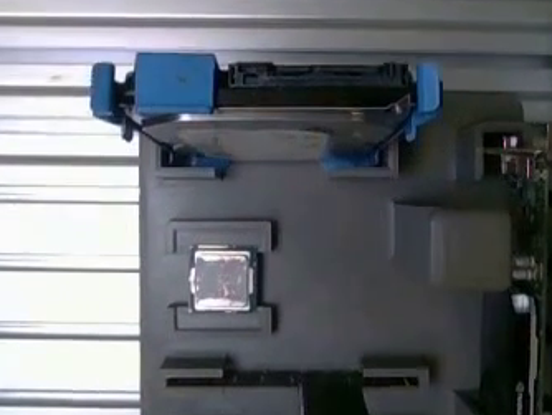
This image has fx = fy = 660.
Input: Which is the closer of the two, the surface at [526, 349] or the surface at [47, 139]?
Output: The surface at [526, 349].
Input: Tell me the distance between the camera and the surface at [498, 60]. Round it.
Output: 15 inches.
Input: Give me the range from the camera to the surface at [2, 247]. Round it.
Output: 15 inches.
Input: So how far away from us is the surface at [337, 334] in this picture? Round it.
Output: 14 inches.
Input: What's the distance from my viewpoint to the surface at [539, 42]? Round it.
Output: 15 inches.
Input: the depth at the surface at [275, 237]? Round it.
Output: 14 inches.
